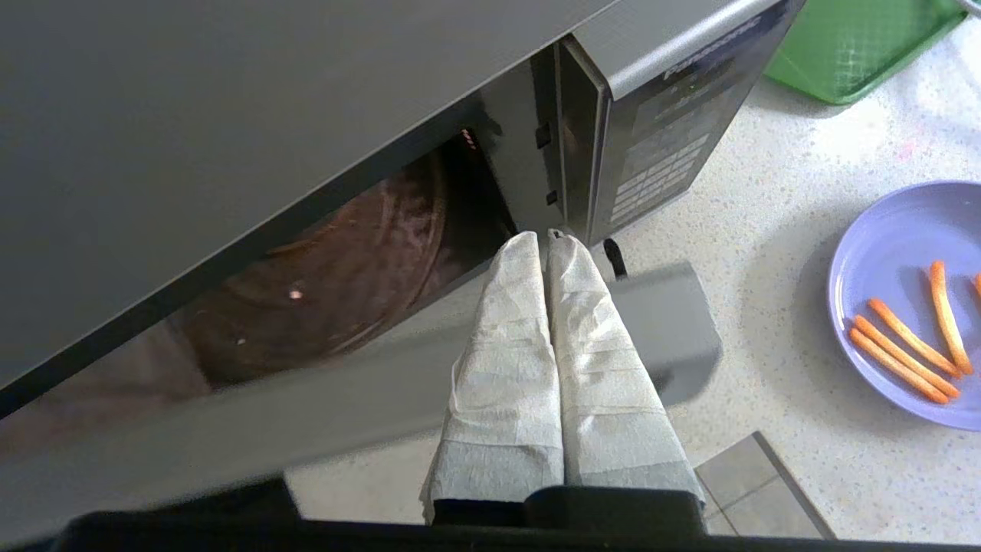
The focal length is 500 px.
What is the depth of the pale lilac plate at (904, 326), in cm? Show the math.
True size ≈ 17.7 cm
Opposite edges: (904, 188), (904, 409)
Size in pixels = 409 − 188 = 221 px
Depth = focal length × true size ÷ size in pixels = 500 × 17.7 ÷ 221 = 40.0 cm
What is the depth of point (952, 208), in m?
0.402
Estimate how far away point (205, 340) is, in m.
0.418
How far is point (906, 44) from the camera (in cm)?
42.7
